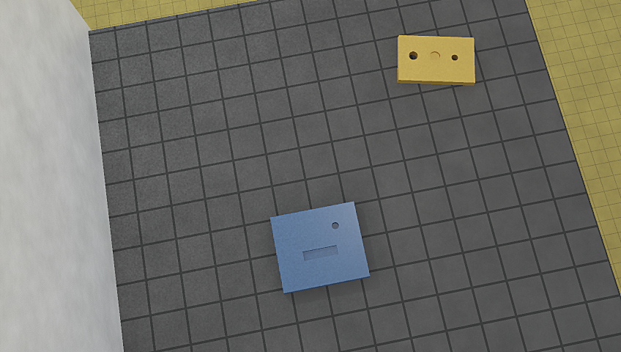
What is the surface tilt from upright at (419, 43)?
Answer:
90 degrees
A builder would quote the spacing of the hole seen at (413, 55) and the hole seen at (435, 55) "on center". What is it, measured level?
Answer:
3.3 centimetres
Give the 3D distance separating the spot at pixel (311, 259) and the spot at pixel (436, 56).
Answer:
36.2 centimetres
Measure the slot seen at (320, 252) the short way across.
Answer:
1.3 centimetres
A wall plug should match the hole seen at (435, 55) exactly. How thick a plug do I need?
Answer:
1.5 centimetres
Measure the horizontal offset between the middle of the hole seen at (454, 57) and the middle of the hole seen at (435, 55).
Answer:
2.9 centimetres
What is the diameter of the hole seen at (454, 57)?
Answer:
1.0 centimetres
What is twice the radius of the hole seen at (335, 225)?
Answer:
1.0 centimetres
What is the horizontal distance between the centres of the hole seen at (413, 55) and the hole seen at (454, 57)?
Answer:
6.2 centimetres
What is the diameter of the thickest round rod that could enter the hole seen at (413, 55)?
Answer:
1.4 centimetres
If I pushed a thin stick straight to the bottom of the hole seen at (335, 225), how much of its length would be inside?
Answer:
0.8 centimetres
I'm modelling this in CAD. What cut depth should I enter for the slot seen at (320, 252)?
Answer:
0.5 centimetres
